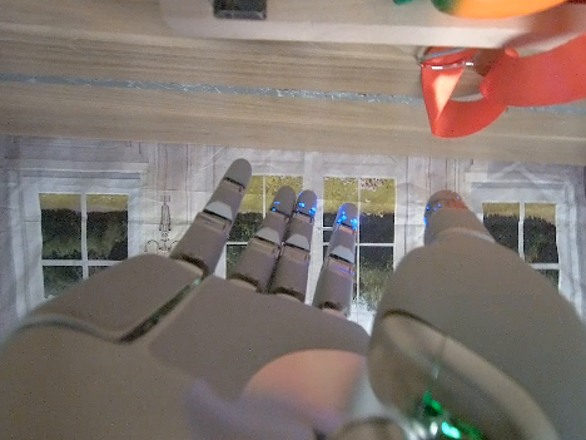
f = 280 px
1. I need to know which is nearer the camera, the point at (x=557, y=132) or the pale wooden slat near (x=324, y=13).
pale wooden slat near (x=324, y=13)
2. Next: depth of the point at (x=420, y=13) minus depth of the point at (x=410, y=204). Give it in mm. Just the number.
-379
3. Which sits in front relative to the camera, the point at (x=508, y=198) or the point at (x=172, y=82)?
point at (x=172, y=82)
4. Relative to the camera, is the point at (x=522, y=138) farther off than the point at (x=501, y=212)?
no
